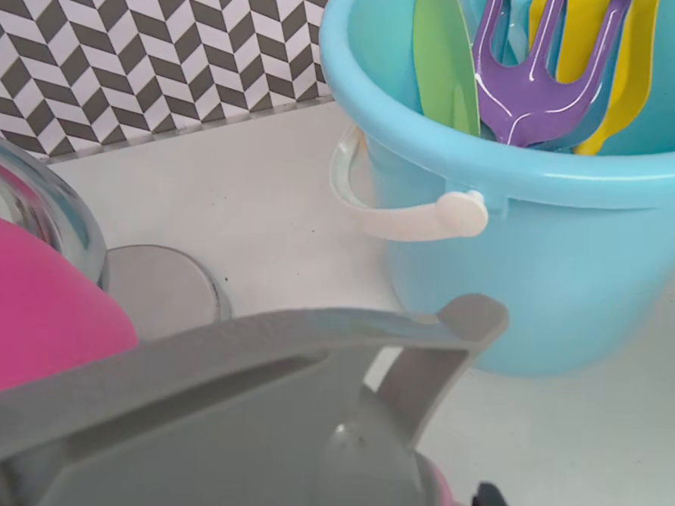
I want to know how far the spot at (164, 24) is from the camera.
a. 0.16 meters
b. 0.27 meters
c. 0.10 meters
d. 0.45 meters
d
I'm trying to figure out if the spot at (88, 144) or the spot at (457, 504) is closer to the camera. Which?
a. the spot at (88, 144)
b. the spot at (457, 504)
b
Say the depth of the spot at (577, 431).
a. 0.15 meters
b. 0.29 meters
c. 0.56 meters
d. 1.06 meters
b
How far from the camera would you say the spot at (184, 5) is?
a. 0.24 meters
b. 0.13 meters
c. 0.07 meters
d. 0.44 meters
d
